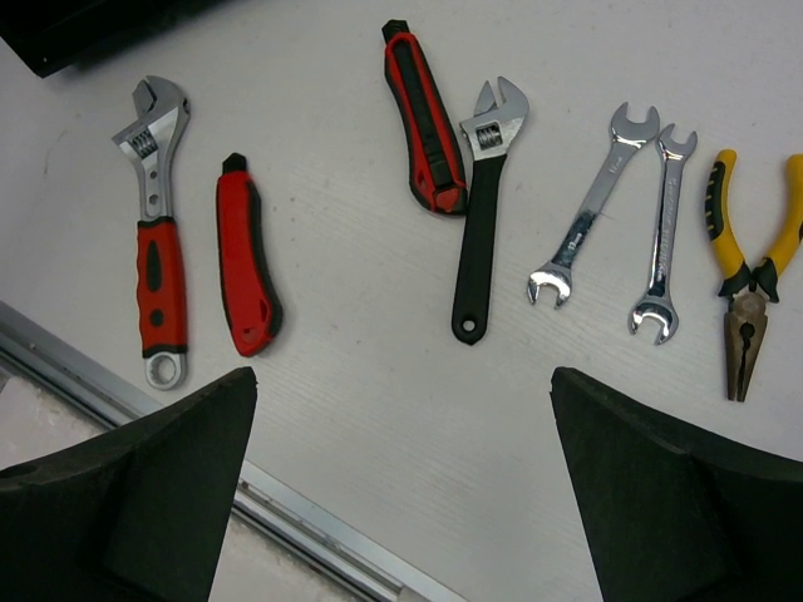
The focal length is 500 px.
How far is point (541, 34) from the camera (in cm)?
36.0
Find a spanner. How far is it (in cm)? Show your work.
Position in the image: (629, 137)
Opposite edges: (551, 286), (635, 123)
Size in the image = √((635 - 551)² + (286 - 123)²) = 183 px
Physical size ≈ 12.7 cm
Distance = focal length × physical size / size in the image = 500 × 12.7 / 183 = 34.7 cm
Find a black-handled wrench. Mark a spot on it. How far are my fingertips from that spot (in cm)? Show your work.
Where the fingertips would meet: at (401, 382), depth ≈ 14.9 cm
Black-handled wrench: at (494, 124), depth ≈ 34.8 cm
Forward = object depth - fingertip depth = 34.8 - 14.9 = 19.9 cm
Right of the fingertips ≈ 6.4 cm
Down from the fingertips ≈ -15.0 cm
Straight-line distance = √(forward² + right² + down²) = √(19.9² + 6.4² + (-15.0)²) = 25.7 cm
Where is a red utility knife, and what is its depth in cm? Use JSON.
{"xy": [252, 306], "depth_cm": 35.1}
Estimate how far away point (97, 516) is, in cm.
7.4
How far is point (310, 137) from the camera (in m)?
0.382
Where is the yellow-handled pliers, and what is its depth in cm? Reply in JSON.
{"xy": [745, 319], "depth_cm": 30.3}
